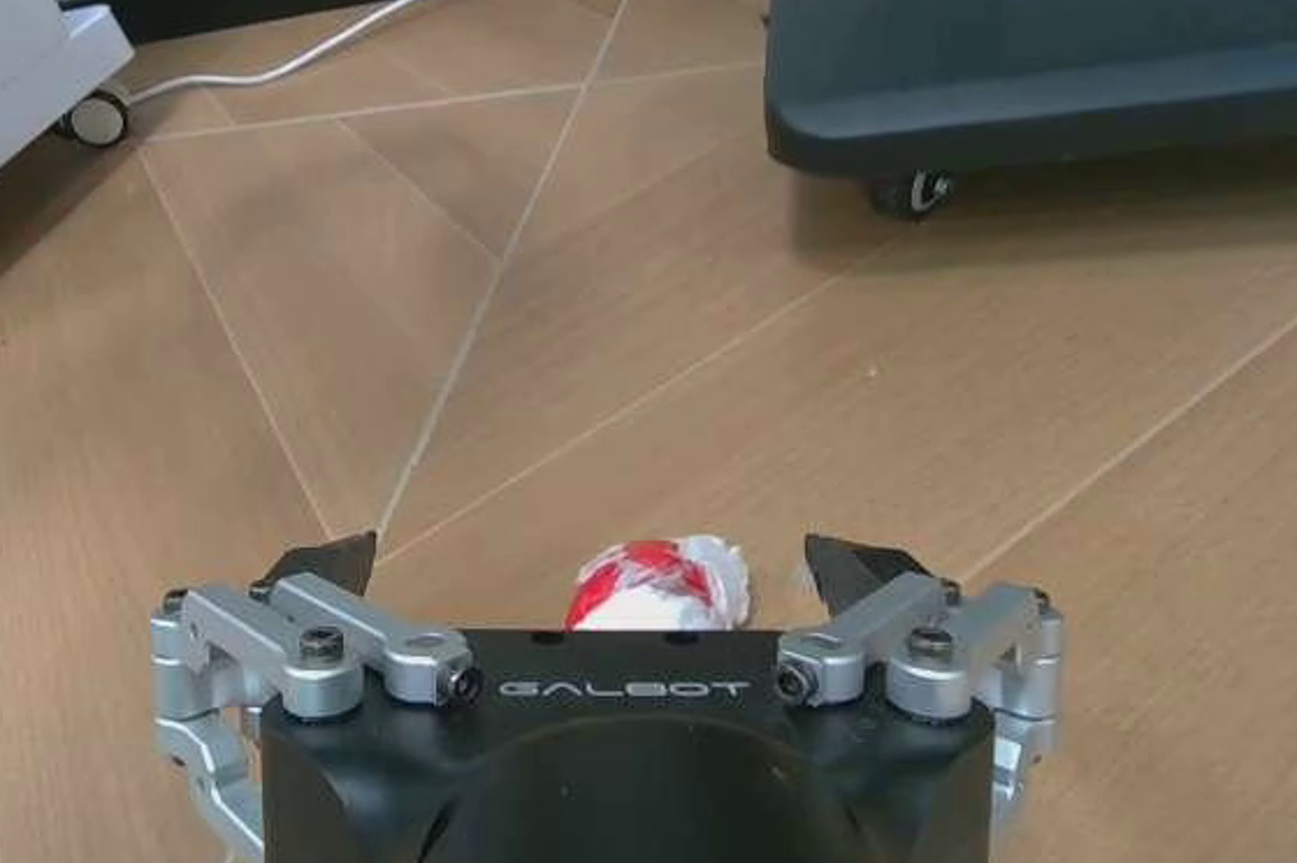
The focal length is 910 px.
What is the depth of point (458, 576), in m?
0.337
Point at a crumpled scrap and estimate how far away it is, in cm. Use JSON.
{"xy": [657, 588], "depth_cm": 25.9}
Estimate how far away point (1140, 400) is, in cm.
31.8
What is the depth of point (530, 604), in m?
0.320
